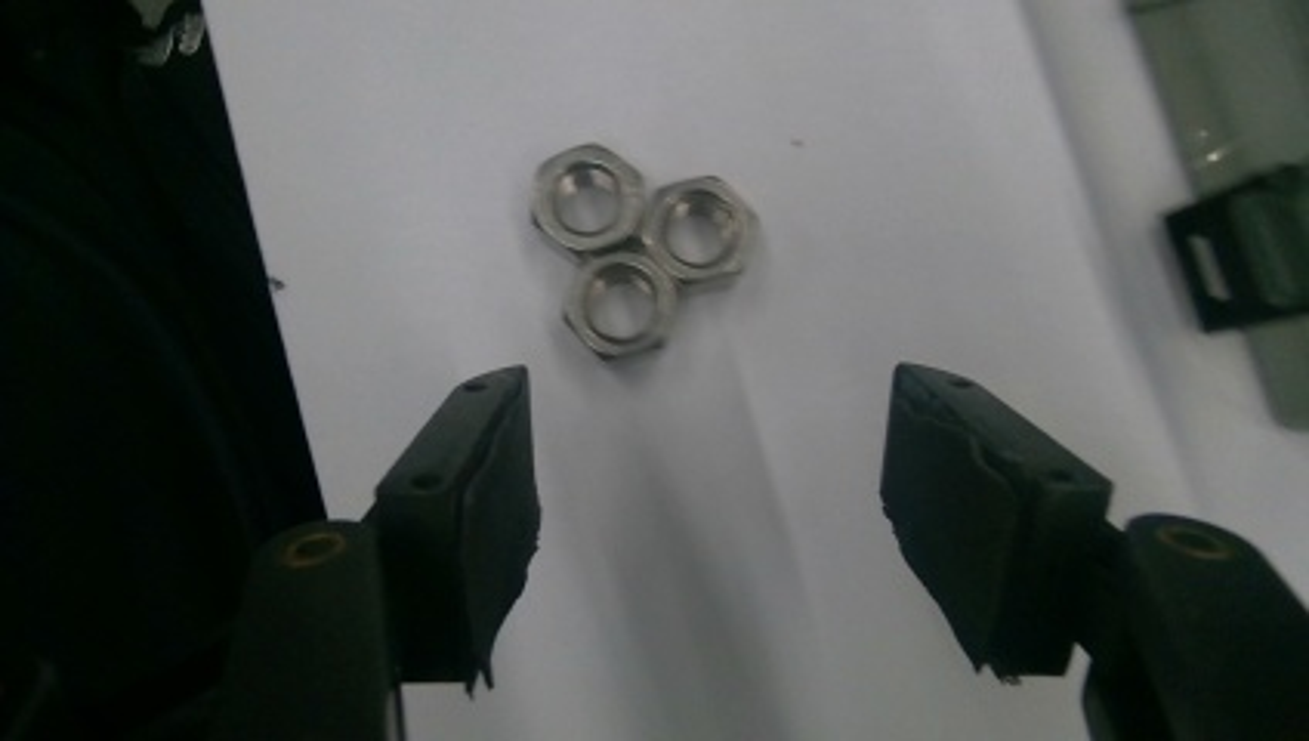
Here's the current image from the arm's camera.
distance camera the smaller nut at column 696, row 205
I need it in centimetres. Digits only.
13.9
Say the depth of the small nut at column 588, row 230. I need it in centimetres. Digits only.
14.1
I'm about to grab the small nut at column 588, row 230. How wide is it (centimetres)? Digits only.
2.1
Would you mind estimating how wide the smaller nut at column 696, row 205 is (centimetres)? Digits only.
2.1
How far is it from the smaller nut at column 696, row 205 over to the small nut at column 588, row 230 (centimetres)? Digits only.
2.3
